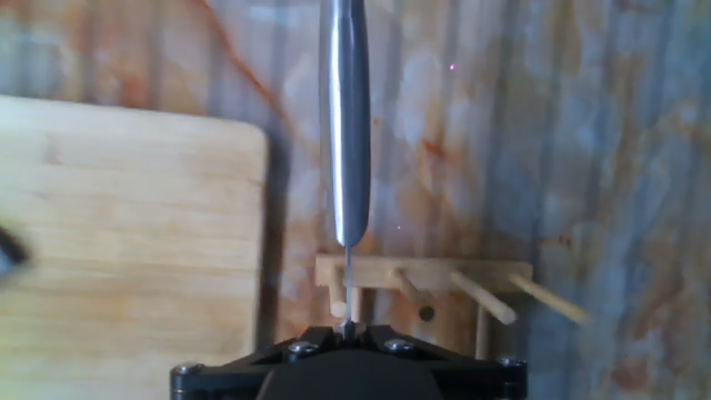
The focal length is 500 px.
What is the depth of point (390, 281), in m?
0.353
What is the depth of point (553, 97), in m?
0.367
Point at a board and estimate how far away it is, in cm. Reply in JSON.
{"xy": [131, 183], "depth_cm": 32.2}
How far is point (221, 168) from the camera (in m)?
0.328
